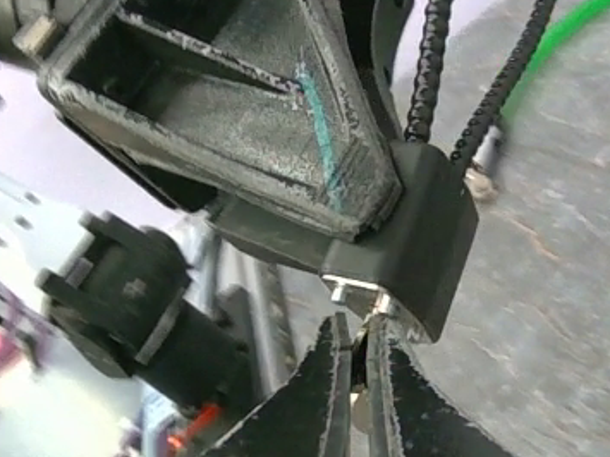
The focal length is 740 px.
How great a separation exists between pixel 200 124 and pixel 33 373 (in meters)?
0.743

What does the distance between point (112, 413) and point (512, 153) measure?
400mm

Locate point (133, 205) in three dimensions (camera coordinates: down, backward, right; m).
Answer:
(-0.025, -0.825, -0.184)

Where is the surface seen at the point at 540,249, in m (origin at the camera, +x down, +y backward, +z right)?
(0.013, -0.432, 0.141)

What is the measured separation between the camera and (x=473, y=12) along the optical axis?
74.9cm

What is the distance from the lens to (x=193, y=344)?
1.699 ft

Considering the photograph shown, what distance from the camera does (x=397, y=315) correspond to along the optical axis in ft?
0.453

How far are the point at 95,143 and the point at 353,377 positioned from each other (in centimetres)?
10.8

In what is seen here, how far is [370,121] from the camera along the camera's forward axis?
0.147 m

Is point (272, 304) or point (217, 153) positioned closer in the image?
point (217, 153)

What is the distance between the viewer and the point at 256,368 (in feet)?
1.780

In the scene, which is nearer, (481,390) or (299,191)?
(299,191)

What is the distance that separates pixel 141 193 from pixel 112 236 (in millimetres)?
343

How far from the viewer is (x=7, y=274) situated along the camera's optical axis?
473 mm

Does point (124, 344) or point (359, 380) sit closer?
point (359, 380)

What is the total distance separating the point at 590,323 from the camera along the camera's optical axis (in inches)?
14.59

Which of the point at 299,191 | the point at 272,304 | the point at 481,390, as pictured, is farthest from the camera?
the point at 272,304

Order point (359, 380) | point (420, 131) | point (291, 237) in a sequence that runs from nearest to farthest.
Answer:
point (359, 380) < point (420, 131) < point (291, 237)

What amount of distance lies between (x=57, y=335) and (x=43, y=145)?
0.219 metres

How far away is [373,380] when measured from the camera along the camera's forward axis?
106 mm

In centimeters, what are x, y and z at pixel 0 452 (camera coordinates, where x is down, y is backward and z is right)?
(21.9, -74.4, -29.5)

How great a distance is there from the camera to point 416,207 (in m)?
0.138

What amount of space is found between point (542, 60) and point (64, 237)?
14.80 inches
